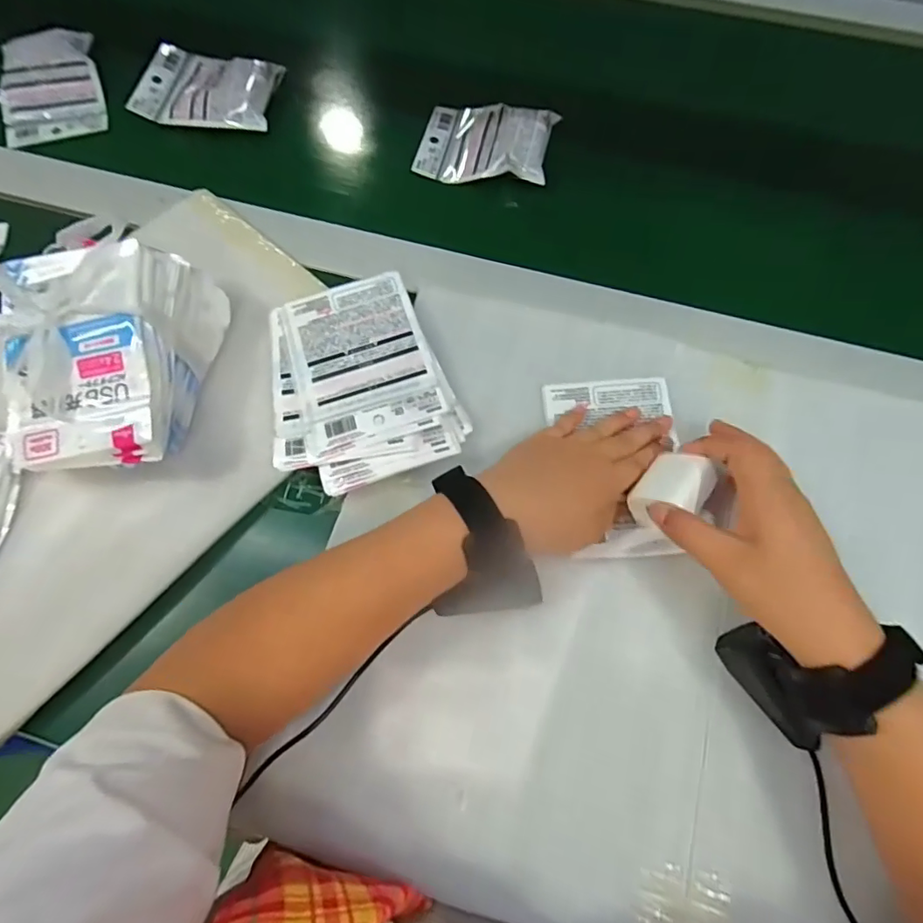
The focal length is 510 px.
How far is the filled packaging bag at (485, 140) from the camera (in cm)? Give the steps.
Opposite edges: (418, 145), (547, 148)
Actual size ≈ 12.7 cm
Size in the image = √((547 - 418)² + (148 - 145)²) = 129 px
Distance from the camera = focal length × actual size / size in the image = 510 × 12.7 / 129 = 50.2 cm
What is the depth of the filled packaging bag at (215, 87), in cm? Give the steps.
Opposite edges: (126, 102), (268, 128)
Actual size ≈ 15.0 cm
Size in the image = √((268 - 126)² + (128 - 102)²) = 144 px
Distance from the camera = focal length × actual size / size in the image = 510 × 15.0 / 144 = 53.1 cm
